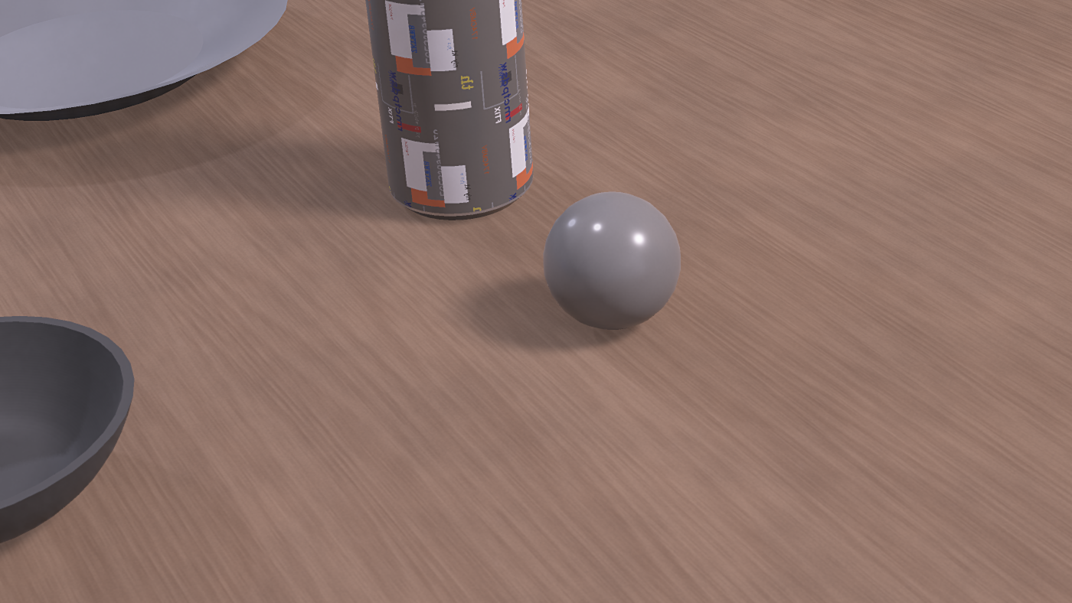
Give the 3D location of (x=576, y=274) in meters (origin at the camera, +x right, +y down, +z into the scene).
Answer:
(0.012, -0.008, 0.464)

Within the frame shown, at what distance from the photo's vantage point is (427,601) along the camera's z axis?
391 mm

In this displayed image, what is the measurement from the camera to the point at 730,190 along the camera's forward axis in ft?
1.836

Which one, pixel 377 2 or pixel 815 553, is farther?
pixel 377 2

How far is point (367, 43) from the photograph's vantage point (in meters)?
0.692

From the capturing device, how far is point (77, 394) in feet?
1.484

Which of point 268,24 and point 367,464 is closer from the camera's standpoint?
point 367,464

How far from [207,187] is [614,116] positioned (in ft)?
0.528

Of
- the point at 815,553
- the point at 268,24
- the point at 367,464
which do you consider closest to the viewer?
the point at 815,553

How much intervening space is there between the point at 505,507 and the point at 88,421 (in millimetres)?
125

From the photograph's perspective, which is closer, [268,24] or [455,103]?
[455,103]

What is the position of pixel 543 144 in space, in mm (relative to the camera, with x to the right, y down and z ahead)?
(3, -61, 599)

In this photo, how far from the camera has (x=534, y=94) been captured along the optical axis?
2.090 feet

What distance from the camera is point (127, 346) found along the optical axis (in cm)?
49.7

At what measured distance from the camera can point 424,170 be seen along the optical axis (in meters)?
0.540

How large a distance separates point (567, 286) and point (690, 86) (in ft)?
0.637

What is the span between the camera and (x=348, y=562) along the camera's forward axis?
1.328ft

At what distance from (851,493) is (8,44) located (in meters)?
0.467

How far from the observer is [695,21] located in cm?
69.1

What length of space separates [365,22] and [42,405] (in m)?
0.309

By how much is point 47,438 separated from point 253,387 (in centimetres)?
6.2

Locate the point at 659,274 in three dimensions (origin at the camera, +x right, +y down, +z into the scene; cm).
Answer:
(3.7, -0.8, 46.6)

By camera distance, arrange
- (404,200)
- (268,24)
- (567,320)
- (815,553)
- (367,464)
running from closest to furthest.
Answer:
(815,553) → (367,464) → (567,320) → (404,200) → (268,24)
